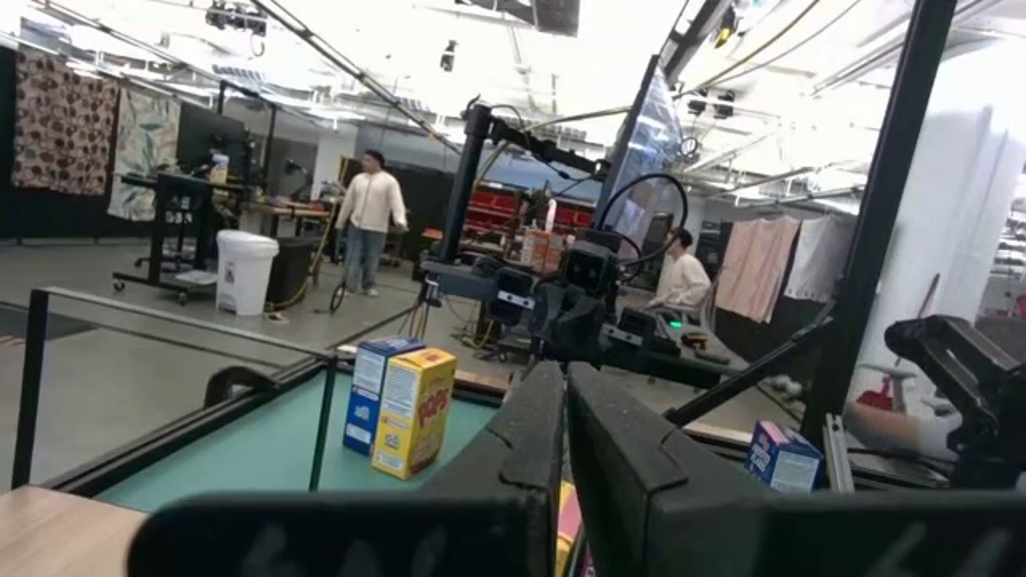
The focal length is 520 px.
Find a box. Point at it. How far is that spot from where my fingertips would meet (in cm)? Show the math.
Where the fingertips would meet: at (565, 384), depth ~ 11.0 cm
Box: at (422, 371), depth ~ 52.1 cm
Ahead = object depth - fingertip depth = 52.1 - 11.0 = 41.1 cm
Right of the fingertips ~ -10.5 cm
Down from the fingertips ~ 5.8 cm
Total distance = sqrt(ahead**2 + right**2 + down**2) = sqrt(41.1**2 + (-10.5)**2 + 5.8**2) = 42.8 cm
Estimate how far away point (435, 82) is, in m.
4.841
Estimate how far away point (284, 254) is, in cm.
411.2
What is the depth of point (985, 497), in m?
0.036
